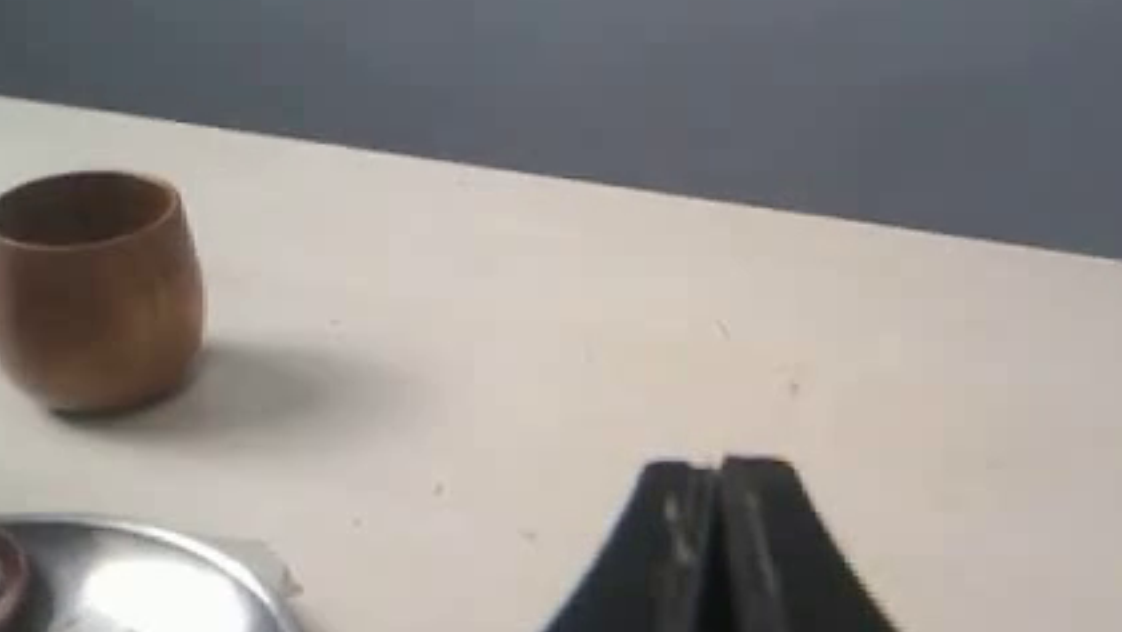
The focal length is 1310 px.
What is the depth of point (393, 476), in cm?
47.5
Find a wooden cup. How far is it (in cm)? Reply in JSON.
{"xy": [94, 281], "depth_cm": 46.2}
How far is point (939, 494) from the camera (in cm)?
48.5
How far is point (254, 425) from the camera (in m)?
0.499
